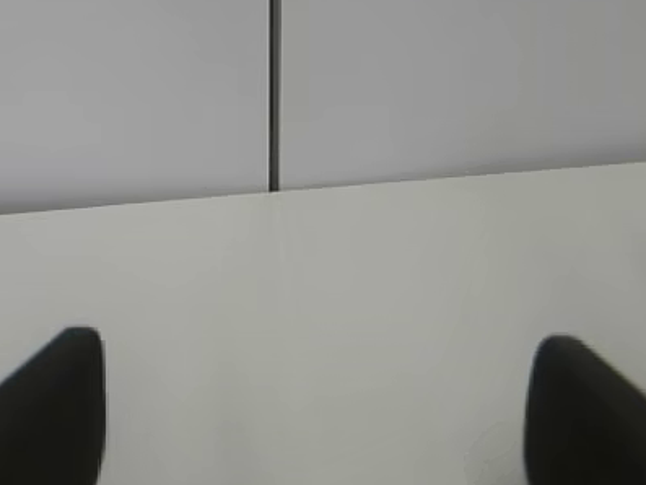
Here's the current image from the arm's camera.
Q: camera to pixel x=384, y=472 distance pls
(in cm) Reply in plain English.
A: Pixel x=384, y=472 has a depth from the camera of 43.1 cm.
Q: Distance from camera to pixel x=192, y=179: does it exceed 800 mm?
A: No.
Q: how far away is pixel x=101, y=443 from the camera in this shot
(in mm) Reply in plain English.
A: Pixel x=101, y=443 appears at a camera distance of 120 mm.
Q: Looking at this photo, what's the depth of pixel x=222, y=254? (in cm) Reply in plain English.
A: From the viewpoint of this photo, pixel x=222, y=254 is 56.9 cm away.
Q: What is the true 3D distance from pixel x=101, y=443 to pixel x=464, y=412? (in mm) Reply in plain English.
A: The vector from pixel x=101, y=443 to pixel x=464, y=412 has a length of 366 mm.
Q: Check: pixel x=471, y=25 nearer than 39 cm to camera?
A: No.
